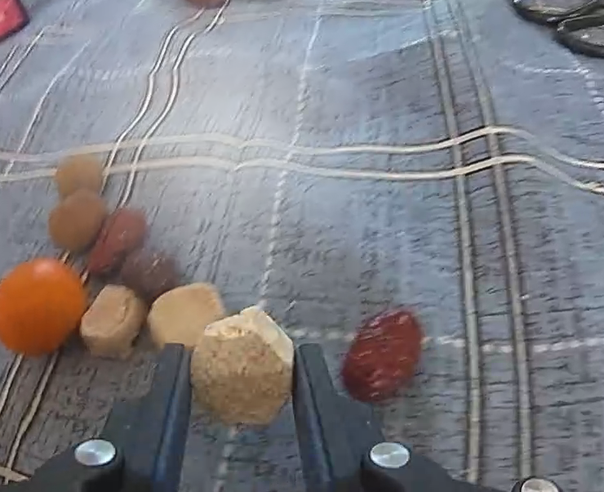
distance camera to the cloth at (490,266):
6.2 in.
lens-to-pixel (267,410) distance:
4.4 in.
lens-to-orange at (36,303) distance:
5.5 in.
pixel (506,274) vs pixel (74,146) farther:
Pixel (74,146).
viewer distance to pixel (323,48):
10.2 in.
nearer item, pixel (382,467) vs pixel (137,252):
Pixel (382,467).
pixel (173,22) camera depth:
11.9 in.
